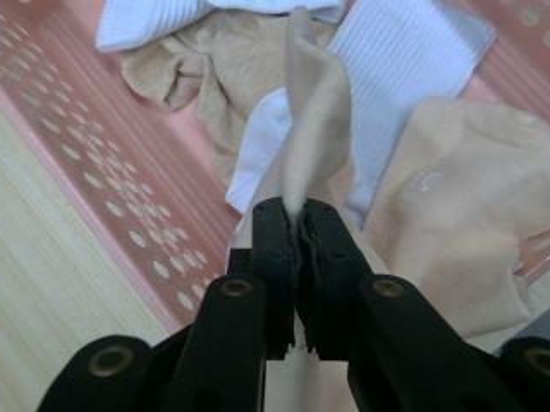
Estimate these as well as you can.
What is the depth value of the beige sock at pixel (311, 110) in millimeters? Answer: 113 millimeters
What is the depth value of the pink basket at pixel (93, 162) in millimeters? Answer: 157 millimeters
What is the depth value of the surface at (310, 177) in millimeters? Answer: 117 millimeters
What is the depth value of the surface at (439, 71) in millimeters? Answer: 193 millimeters
